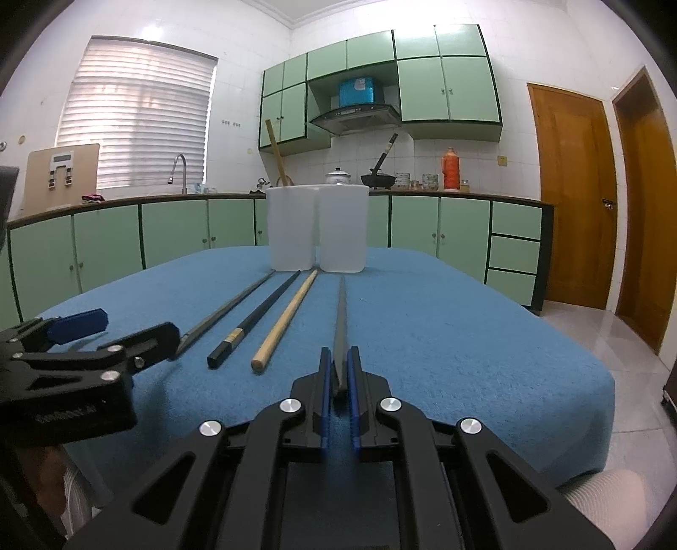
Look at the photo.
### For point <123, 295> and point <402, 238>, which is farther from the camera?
That would be point <402, 238>.

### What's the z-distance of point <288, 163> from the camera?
Approximately 2.80 meters.

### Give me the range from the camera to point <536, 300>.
It's about 1.42 meters away.

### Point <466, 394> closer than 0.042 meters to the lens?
No.

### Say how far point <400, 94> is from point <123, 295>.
Looks like 2.18 meters.

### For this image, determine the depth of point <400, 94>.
Its depth is about 1.59 meters.

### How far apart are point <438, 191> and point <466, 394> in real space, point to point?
About 1.77 meters.

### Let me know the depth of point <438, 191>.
I'd say 1.60 meters.

